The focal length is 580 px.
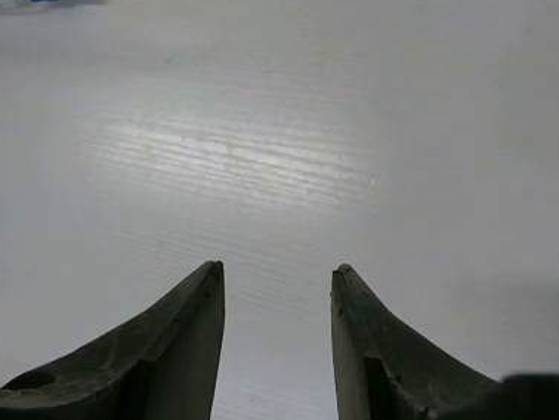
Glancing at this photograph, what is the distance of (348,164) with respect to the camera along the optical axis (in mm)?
344

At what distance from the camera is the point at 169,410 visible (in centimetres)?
9.5

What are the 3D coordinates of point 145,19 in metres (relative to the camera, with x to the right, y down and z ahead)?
(-0.088, -0.126, 0.384)

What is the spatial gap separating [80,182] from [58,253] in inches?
2.04

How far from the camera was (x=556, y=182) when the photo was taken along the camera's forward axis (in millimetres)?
309

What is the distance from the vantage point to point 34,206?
0.410 m

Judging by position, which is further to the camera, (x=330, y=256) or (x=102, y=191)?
(x=102, y=191)

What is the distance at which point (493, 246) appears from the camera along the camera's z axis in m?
0.319

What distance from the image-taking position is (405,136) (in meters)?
0.333

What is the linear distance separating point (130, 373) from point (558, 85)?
11.85 inches

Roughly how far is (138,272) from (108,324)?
1.65 inches

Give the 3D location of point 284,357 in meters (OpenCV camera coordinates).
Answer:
(0.003, 0.090, 0.356)

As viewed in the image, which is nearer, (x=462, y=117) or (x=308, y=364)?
(x=462, y=117)

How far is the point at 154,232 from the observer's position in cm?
38.2

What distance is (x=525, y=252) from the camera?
1.031 ft

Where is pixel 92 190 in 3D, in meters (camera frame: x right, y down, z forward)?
(-0.126, -0.014, 0.396)

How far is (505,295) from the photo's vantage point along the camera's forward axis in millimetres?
318

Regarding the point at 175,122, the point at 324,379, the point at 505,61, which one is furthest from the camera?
the point at 175,122

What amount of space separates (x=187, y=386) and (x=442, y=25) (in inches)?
11.07

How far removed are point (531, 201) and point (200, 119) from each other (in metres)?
0.205

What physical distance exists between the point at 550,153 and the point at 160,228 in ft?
0.787

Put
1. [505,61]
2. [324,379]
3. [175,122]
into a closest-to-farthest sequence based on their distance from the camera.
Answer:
1. [505,61]
2. [324,379]
3. [175,122]

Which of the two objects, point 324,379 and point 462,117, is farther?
point 324,379
